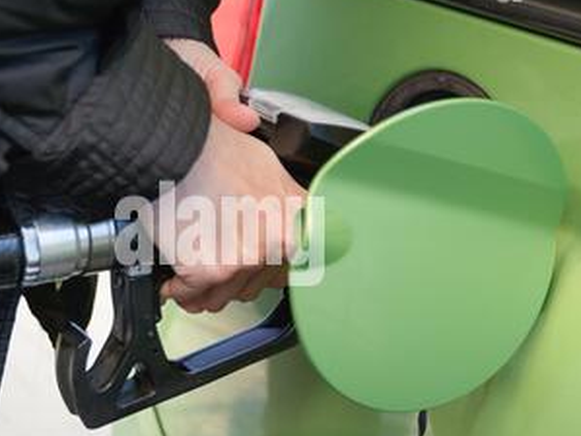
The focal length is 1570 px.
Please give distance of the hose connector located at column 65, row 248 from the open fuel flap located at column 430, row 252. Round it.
about 8 in
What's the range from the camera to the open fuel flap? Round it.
about 34 in
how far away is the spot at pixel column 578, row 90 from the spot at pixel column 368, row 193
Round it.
about 5 in
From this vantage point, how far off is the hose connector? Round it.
about 33 in
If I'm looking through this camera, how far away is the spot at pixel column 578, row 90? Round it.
about 34 in
